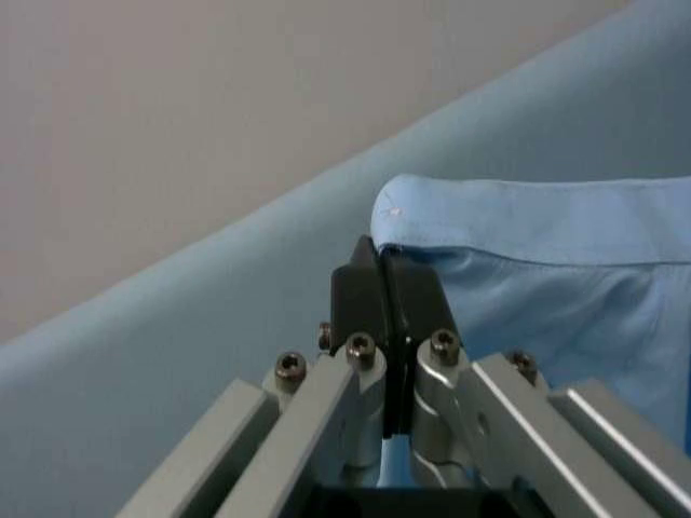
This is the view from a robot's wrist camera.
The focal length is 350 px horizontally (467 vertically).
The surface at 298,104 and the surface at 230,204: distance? around 16.8 centimeters
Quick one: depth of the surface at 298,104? around 53.8 centimeters
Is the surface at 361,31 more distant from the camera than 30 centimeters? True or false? true
